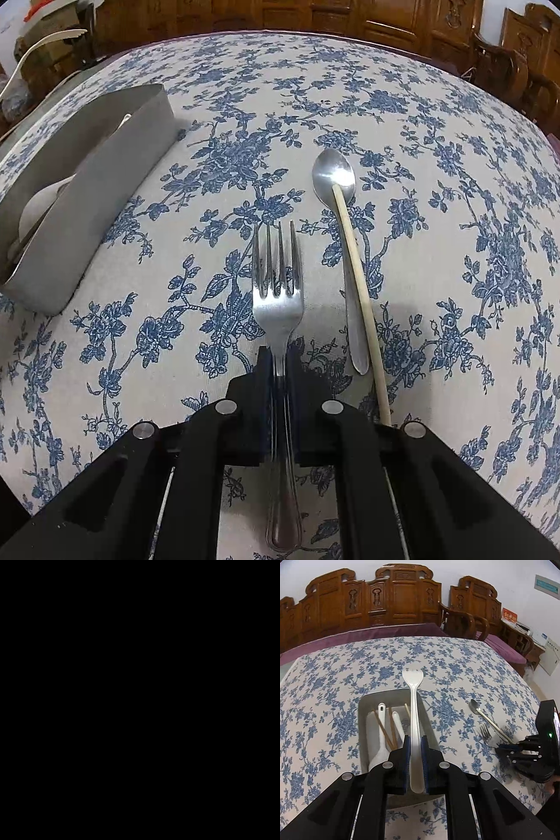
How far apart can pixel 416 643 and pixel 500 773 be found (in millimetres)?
556

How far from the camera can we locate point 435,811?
16.3 centimetres

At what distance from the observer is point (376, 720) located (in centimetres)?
27.0

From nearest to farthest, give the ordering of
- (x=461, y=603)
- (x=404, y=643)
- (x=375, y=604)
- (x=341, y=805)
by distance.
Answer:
(x=341, y=805) → (x=404, y=643) → (x=375, y=604) → (x=461, y=603)

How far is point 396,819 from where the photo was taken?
14.8cm

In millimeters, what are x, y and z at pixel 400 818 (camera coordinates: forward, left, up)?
(149, 31, -193)

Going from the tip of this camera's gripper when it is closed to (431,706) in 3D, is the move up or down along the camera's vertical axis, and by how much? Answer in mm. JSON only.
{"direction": "up", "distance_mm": 25}

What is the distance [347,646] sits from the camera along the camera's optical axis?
49.9 centimetres

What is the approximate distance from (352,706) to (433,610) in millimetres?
1195

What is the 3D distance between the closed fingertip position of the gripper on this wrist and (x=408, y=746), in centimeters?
2.7

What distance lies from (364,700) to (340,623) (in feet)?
3.725

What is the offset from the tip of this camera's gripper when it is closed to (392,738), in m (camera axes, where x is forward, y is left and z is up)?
(0.119, 0.049, -0.034)

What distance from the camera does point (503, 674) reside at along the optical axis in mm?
469

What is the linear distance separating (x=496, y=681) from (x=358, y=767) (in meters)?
0.493

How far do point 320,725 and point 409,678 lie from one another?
0.256m

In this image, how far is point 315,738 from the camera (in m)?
0.220

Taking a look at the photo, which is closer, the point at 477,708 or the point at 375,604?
the point at 477,708

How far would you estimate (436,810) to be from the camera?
164mm

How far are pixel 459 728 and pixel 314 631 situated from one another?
4.673ft

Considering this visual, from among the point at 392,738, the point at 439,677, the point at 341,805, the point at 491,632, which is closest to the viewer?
the point at 341,805

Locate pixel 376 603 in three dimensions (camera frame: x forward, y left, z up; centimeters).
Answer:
(90.1, 37.5, 86.3)

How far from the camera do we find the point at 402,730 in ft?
0.827

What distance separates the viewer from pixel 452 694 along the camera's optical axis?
0.350 m

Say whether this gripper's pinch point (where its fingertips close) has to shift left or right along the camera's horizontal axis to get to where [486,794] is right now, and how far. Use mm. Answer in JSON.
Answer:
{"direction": "right", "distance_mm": 38}

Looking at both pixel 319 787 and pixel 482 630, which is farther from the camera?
pixel 482 630

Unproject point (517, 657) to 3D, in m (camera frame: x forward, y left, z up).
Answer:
(0.910, -0.869, 0.388)

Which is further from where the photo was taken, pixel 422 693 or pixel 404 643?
pixel 404 643
